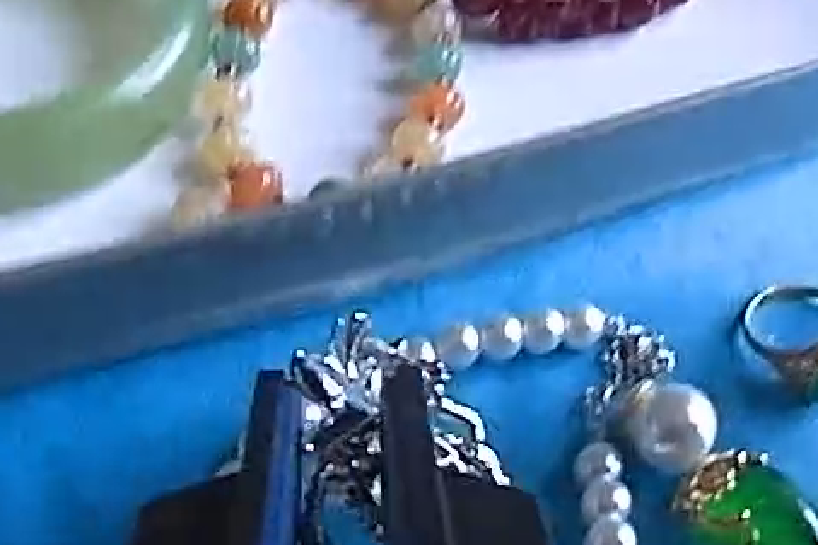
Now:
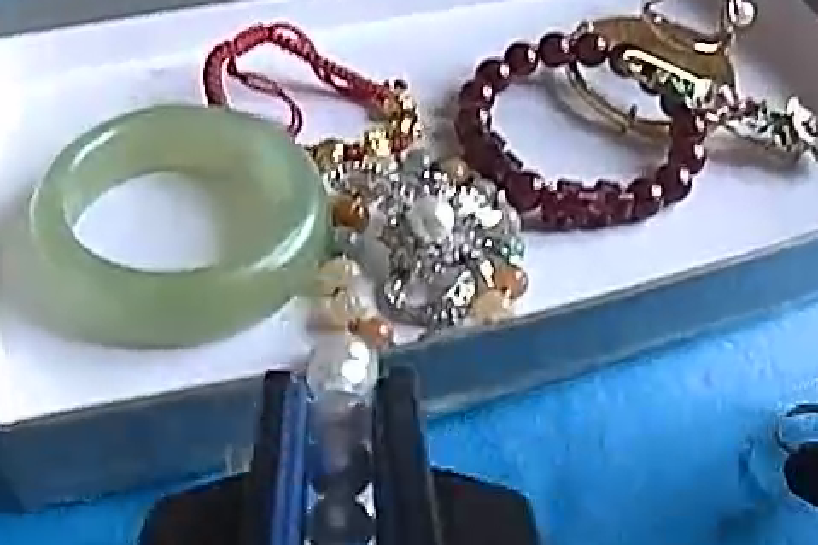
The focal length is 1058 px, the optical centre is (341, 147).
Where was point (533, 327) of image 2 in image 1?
[484, 174]
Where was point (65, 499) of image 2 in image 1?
out of view
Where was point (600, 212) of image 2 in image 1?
[575, 18]
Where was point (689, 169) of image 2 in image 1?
out of view
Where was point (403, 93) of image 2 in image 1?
out of view
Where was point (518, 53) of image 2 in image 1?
out of view
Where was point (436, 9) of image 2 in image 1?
out of view
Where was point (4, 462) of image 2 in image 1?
out of view
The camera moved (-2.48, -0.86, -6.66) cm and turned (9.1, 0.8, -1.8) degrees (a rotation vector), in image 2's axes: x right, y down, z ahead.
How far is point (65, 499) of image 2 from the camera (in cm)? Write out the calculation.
In image 1: out of view, so can't triangulate
Estimated depth ≈ 21.6 cm
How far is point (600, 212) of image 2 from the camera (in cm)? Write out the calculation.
In image 1: (575, 18)
Lens distortion: small
With the camera's turn undone = (575, 18) rotated by (-9.1, -0.8, 1.8) degrees = (559, 194)
Disparity in x = 559 − 600 = -41 px
Pixels from centre = 559 − 341 = 218 px
Depth = (focal length × move right − pixels from centre × move ahead) ÷ disparity = (1058 × (-2.48) − 218 × (-6.66)) ÷ (-41) = (-2623.84 − (-1451.88)) ÷ (-41) = -1171.96 ÷ (-41) = 28.6 cm
